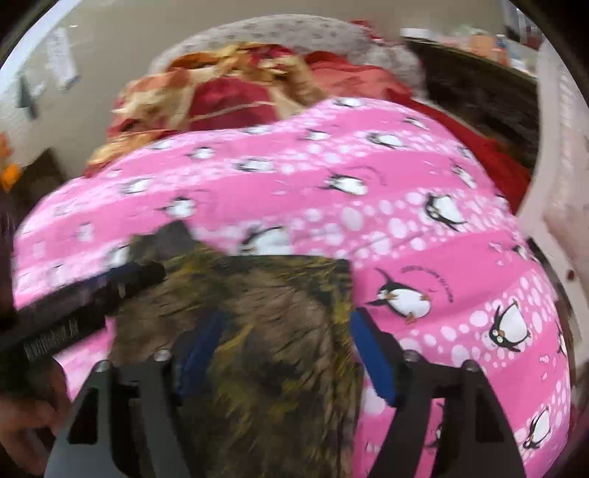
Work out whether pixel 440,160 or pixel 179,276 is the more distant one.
pixel 440,160
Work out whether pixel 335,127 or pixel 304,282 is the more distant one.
pixel 335,127
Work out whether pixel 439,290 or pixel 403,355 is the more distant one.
pixel 439,290
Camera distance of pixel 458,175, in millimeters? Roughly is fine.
around 217 mm
